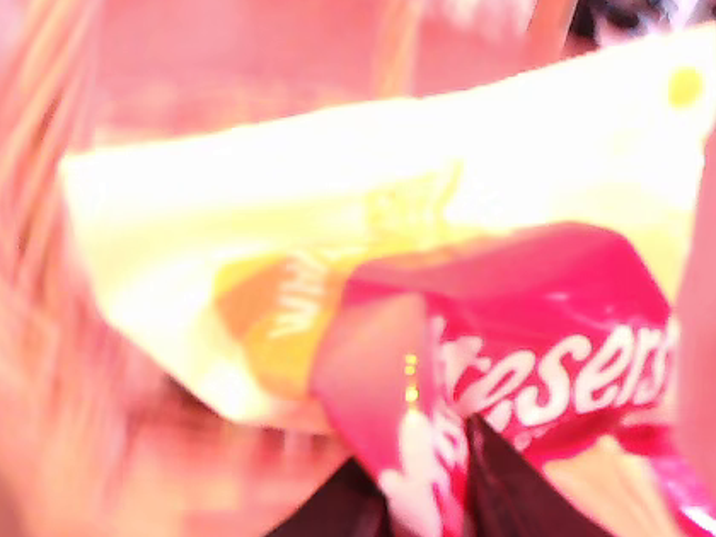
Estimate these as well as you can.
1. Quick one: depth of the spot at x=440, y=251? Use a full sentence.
The z-distance from the camera to the spot at x=440, y=251 is 12.0cm.
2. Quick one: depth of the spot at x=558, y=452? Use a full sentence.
The z-distance from the camera to the spot at x=558, y=452 is 12.4cm.
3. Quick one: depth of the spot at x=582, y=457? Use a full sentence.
The z-distance from the camera to the spot at x=582, y=457 is 12.6cm.
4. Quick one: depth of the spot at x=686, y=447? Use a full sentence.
The z-distance from the camera to the spot at x=686, y=447 is 38.1cm.
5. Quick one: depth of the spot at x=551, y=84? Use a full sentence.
The z-distance from the camera to the spot at x=551, y=84 is 12.2cm.
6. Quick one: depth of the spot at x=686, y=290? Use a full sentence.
The z-distance from the camera to the spot at x=686, y=290 is 46.4cm.
